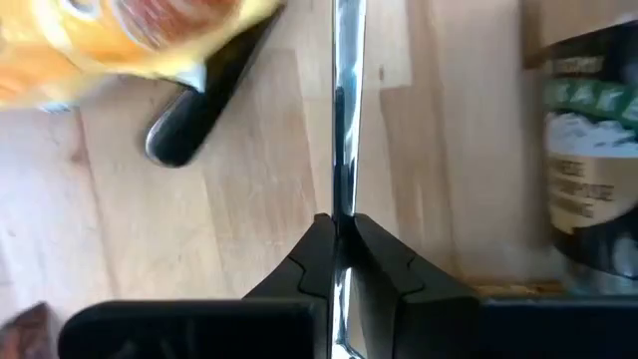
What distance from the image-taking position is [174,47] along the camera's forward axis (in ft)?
0.296

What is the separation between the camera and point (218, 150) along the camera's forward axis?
129 mm

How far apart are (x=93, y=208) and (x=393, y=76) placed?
132 millimetres

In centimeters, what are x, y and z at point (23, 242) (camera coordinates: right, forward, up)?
(-12.2, 13.4, -2.7)

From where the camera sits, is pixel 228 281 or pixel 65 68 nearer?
pixel 65 68

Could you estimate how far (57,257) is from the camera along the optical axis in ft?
0.445

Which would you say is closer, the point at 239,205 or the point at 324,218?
the point at 324,218

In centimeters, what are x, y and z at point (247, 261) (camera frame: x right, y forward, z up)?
(-2.9, 13.7, -3.6)

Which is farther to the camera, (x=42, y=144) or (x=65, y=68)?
(x=42, y=144)

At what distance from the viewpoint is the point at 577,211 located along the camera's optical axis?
102mm

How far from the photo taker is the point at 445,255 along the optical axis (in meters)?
0.138

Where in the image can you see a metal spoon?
(343, 100)

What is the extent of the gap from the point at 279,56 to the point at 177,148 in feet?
0.173

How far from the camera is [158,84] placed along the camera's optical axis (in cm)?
12.4

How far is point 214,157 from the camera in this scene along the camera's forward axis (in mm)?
129

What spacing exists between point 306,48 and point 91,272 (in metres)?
0.129

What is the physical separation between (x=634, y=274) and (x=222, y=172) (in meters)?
0.137

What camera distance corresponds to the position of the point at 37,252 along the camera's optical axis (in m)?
0.135
